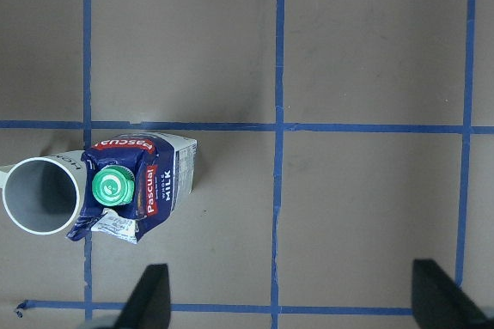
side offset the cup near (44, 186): left 11in
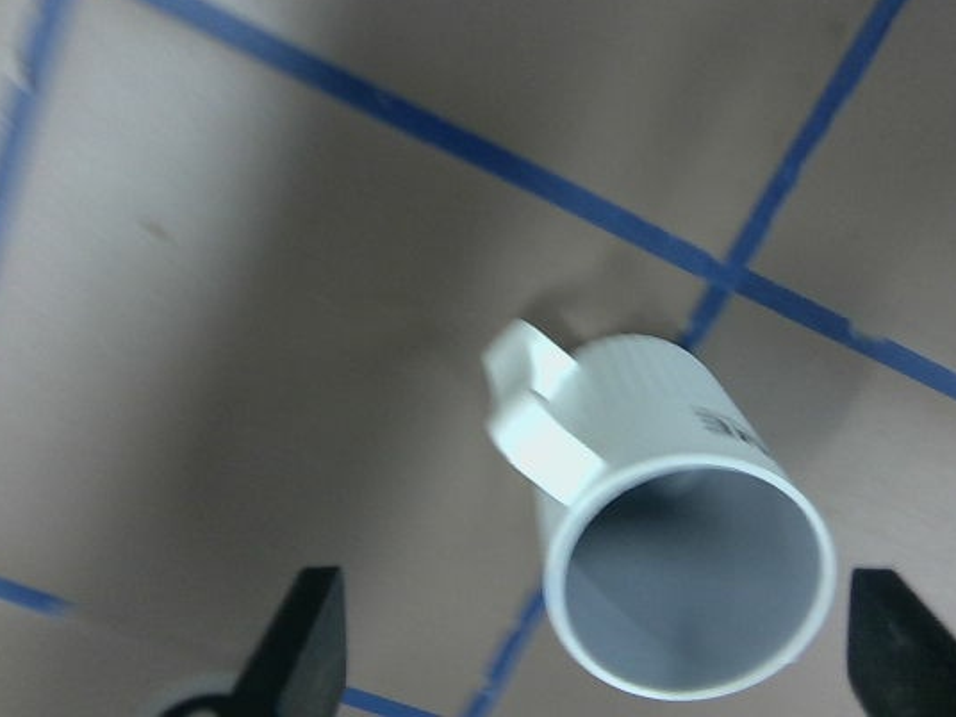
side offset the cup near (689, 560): right 2in
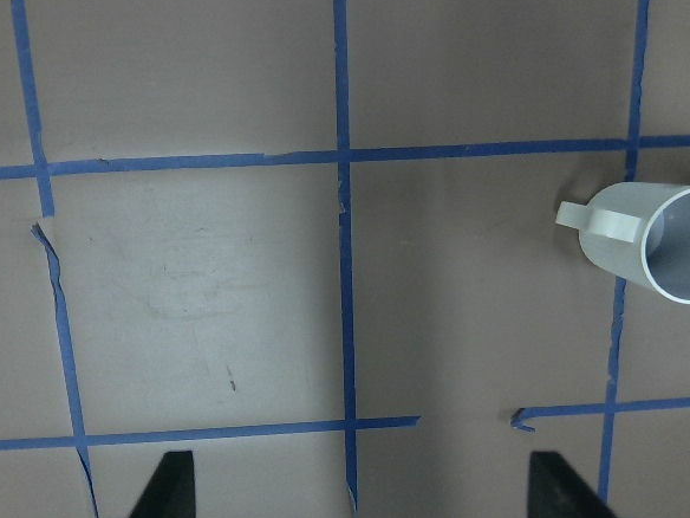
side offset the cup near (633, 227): right 8in
